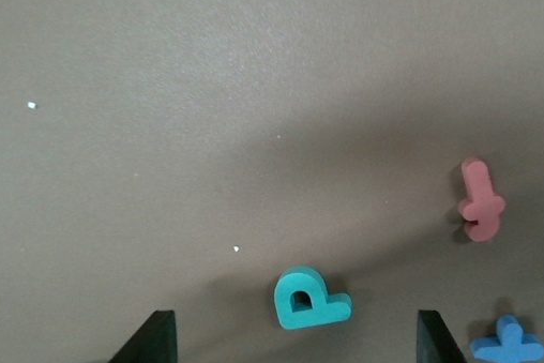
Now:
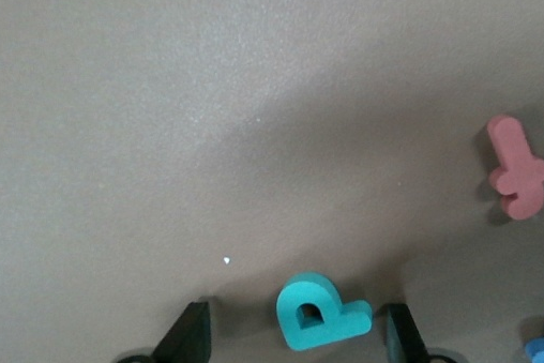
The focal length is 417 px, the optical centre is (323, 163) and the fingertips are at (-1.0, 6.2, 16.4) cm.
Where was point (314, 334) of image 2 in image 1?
[303, 317]
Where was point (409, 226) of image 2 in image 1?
[390, 237]
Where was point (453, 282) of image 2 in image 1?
[420, 286]
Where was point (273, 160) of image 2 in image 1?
[286, 170]
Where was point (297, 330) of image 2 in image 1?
[289, 312]
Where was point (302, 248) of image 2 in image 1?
[301, 245]
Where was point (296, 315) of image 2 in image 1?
[289, 300]
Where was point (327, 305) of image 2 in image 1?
[317, 294]
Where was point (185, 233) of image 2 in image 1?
[203, 223]
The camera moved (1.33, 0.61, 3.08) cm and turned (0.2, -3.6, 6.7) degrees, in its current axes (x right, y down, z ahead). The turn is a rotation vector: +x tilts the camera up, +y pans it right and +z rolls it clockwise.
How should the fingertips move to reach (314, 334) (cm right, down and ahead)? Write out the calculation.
Match in image 1: (303, 317)
Lens distortion: small
Corrected for the turn = (303, 317) rotated by (-0.2, 3.6, -6.7) degrees = (347, 318)
Parallax in x = 347 - 314 = 33 px
Pixels from centre = 347 - 323 = 24 px
Depth = (focal length * move right - pixels from centre * move ahead) / parallax = (417 * 1.33 - 24 * 3.08) / 33 = (554.61 - 73.92) / 33 = 480.69 / 33 = 14.6 cm
Right of the camera = (x - centre x) * depth / focal length = (314 - 323) * 14.6 / 417 = -0.3 cm
Down from the camera = (y - centre y) * depth / focal length = (334 - 163) * 14.6 / 417 = 6.0 cm
From the fingertips = (right, down, depth) - fingertips = (-0.3, 6.0, 14.6) - (-1.0, 6.2, 16.4) = (0.7, -0.2, -1.8) cm
Between the fingers? yes
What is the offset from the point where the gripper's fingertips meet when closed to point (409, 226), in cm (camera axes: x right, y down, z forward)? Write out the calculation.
Match in image 1: (390, 237)
Lens distortion: small
Corrected for the turn = (390, 237) rotated by (-0.2, 3.6, -6.7) degrees = (426, 229)
Parallax in x = 426 - 409 = 17 px
Pixels from centre = 426 - 323 = 103 px
Depth = (focal length * move right - pixels from centre * move ahead) / parallax = (417 * 1.33 - 103 * 3.08) / 17 = (554.61 - 317.24) / 17 = 237.37 / 17 = 14.0 cm
Right of the camera = (x - centre x) * depth / focal length = (409 - 323) * 14.0 / 417 = 2.9 cm
Down from the camera = (y - centre y) * depth / focal length = (226 - 163) * 14.0 / 417 = 2.1 cm
From the fingertips = (right, down, depth) - fingertips = (2.9, 2.1, 14.0) - (-1.0, 6.2, 16.4) = (3.9, -4.1, -2.4) cm
Between the fingers? no
